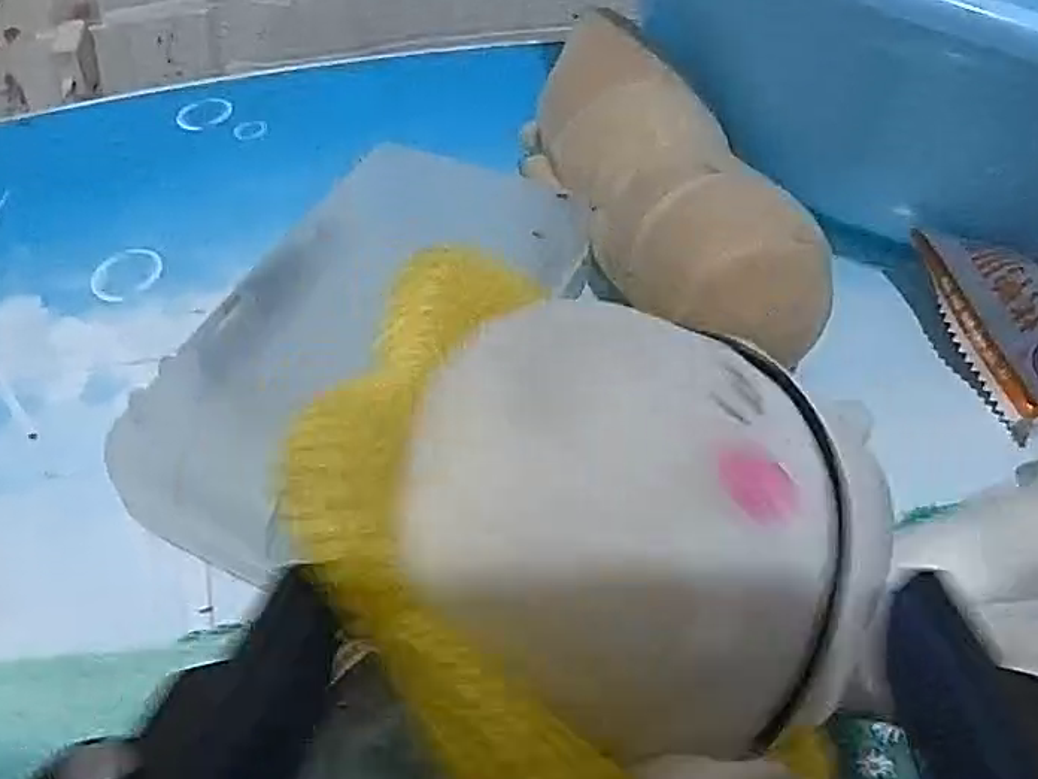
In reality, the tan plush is 41 mm wide.
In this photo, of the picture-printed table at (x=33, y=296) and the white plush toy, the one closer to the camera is the white plush toy.
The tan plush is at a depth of 198 mm.
